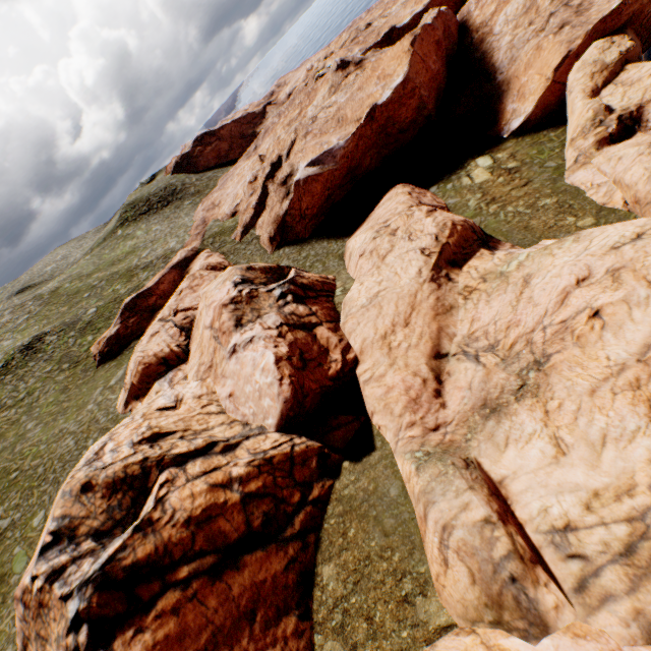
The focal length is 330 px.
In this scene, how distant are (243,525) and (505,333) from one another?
1521 cm

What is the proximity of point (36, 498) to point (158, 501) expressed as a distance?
17.0m

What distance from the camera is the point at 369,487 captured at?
1595 cm

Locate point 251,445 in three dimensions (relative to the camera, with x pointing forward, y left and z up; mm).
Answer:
(17594, 3986, -6460)

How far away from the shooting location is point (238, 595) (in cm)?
1306

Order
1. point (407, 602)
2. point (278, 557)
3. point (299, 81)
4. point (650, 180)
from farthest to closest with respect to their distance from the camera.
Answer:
point (299, 81), point (650, 180), point (278, 557), point (407, 602)

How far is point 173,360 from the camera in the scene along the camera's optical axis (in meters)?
27.2

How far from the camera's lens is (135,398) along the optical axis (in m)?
26.6

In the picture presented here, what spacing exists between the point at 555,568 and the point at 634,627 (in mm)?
2014

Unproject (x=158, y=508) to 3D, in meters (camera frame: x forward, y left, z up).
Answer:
(14.16, 7.28, -7.95)

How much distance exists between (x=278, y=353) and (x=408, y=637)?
13.4 metres

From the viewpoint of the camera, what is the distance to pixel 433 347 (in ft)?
60.2

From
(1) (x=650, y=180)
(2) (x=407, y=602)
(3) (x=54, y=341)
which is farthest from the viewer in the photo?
(3) (x=54, y=341)

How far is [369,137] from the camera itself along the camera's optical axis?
116 feet

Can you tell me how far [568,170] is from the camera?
25203 mm

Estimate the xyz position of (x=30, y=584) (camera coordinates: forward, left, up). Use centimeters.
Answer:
(1327, 1205, -1056)

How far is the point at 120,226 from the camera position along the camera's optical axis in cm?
6300

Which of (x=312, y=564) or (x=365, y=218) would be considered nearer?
(x=312, y=564)

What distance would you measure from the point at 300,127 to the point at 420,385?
38.6 m

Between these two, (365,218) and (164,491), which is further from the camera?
(365,218)

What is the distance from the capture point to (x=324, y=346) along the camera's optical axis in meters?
21.0

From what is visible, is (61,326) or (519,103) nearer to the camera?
(519,103)

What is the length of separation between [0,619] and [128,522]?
12.7m
